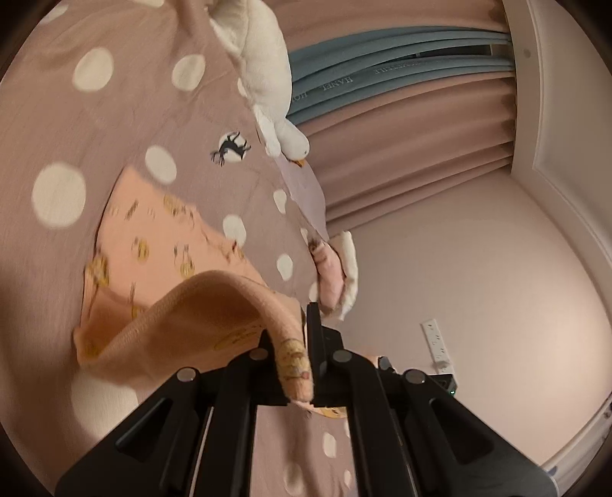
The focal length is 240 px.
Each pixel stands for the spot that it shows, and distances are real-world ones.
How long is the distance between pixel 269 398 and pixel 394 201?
5.742 ft

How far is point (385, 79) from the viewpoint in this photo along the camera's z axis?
0.945 meters

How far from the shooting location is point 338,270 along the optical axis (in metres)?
0.758

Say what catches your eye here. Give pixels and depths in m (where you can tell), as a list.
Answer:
- dusty-pink bedspread (57,126)
- small peach garment (161,245): 0.259 m

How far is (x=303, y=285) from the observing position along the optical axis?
70.7 cm

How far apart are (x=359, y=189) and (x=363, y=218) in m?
0.277

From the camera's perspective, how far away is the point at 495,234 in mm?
1254

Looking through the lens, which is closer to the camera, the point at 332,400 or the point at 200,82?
the point at 332,400

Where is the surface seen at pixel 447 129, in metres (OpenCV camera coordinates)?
(0.934, -0.807, 1.202)

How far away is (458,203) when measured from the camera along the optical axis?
153.2 centimetres

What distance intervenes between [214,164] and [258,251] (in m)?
0.215

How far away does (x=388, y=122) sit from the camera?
116.6cm

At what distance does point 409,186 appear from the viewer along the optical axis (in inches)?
60.40

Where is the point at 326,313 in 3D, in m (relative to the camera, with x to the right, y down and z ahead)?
(0.068, 0.216, 0.797)

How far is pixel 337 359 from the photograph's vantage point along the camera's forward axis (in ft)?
0.259

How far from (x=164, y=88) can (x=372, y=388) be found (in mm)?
440

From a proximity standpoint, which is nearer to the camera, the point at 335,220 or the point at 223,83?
the point at 223,83

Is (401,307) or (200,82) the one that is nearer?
(200,82)
